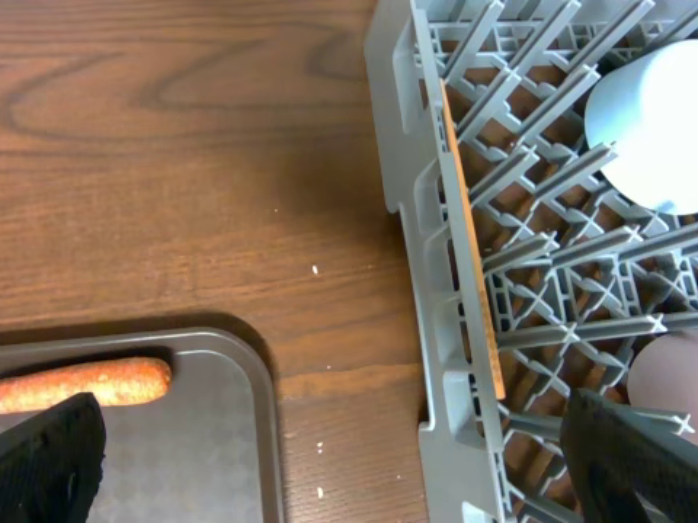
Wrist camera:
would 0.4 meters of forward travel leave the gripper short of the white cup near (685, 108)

Nope.

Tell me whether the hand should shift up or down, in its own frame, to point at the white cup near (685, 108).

up

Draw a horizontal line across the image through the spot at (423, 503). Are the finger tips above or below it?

Above.

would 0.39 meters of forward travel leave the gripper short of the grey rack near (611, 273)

Nope.

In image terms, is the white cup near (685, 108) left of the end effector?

Nope.

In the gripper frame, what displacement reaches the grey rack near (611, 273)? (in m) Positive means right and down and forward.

0.212, 0.082, 0.240

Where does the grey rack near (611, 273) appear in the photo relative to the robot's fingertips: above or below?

Above.

